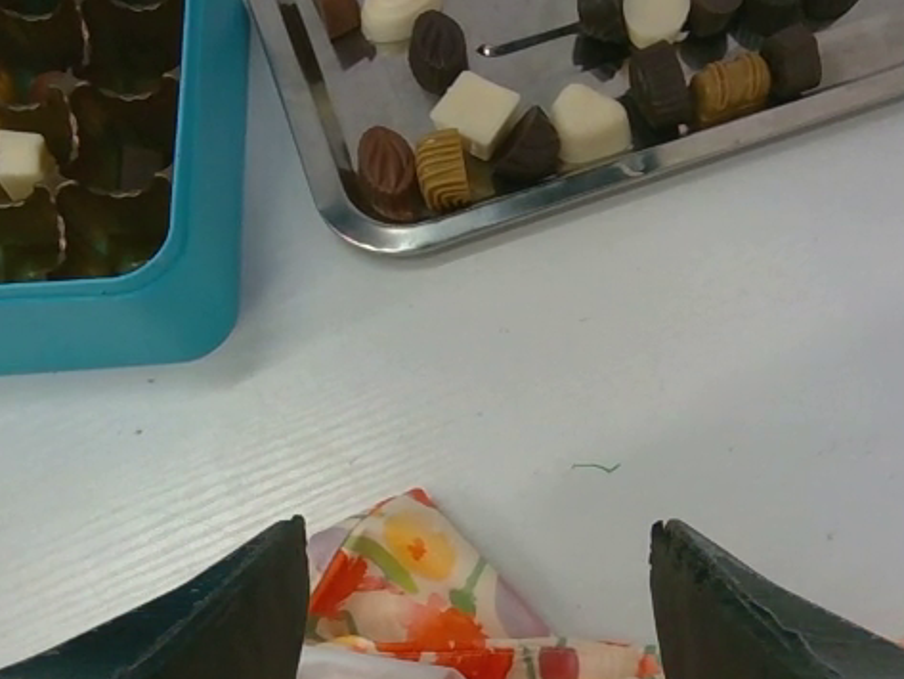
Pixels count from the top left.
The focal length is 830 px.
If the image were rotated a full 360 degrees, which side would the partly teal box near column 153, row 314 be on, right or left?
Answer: left
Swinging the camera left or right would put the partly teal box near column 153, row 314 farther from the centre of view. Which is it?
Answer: right
